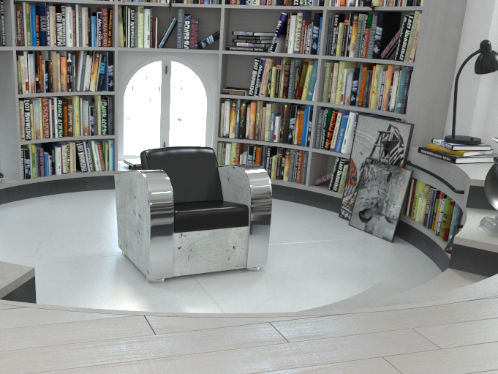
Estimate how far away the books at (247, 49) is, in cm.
585.1
